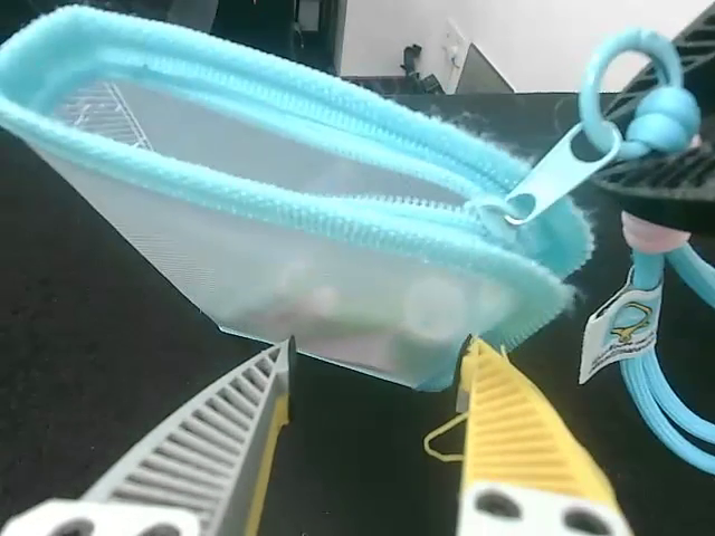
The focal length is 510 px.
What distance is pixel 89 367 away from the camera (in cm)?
28.2

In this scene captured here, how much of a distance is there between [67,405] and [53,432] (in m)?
0.015

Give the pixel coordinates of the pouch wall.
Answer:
[325,295]

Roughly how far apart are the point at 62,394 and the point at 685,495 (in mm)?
328

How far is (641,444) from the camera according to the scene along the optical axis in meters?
0.276

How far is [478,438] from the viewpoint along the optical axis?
0.312 feet

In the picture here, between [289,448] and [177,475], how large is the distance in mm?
184

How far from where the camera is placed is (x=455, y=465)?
260 mm

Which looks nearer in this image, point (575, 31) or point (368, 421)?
point (368, 421)

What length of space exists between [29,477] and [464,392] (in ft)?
0.746

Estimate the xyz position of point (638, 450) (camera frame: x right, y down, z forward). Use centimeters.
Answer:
(15.8, 10.2, 27.4)

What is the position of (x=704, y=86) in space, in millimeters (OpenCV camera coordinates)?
(87, -42, 122)

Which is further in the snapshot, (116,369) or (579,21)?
(579,21)

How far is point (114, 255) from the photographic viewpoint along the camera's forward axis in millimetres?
338

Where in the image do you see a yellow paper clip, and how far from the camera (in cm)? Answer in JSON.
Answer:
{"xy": [445, 440], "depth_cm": 26.8}

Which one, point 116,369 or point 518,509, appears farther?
point 116,369

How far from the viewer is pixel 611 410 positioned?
29.0 centimetres

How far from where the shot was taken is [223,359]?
291 millimetres

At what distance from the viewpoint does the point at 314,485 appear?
0.818 feet
